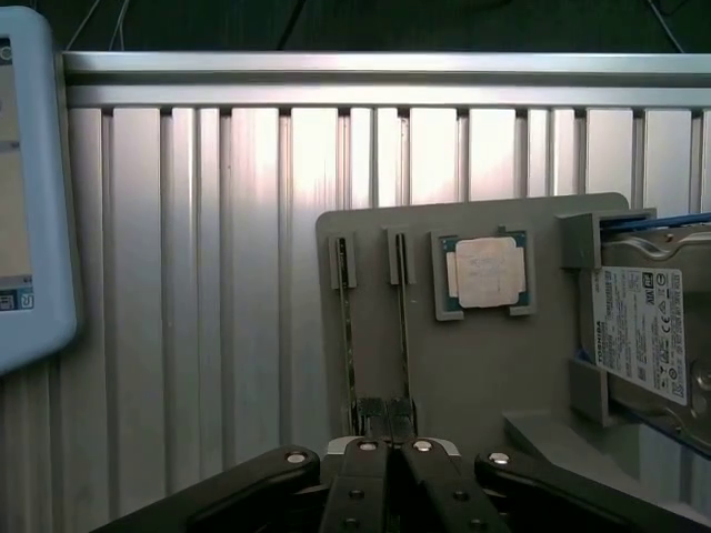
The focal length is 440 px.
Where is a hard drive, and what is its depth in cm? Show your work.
Position in the image: (650, 332)
Opposite edges: (647, 230), (647, 422)
Span in pixels = 422 - 230 = 192 px
Physical span ≈ 9.9 cm
Distance from the camera = focal length × physical span / span in pixels = 440 × 9.9 / 192 = 22.7 cm
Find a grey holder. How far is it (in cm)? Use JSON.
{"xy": [477, 378], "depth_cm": 28.8}
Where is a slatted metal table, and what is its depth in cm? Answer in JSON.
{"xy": [221, 278], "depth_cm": 29.5}
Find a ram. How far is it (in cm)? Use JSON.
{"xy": [401, 332], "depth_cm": 28.5}
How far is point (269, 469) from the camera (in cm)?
9.3
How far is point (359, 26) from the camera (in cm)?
111.1
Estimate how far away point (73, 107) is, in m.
0.29
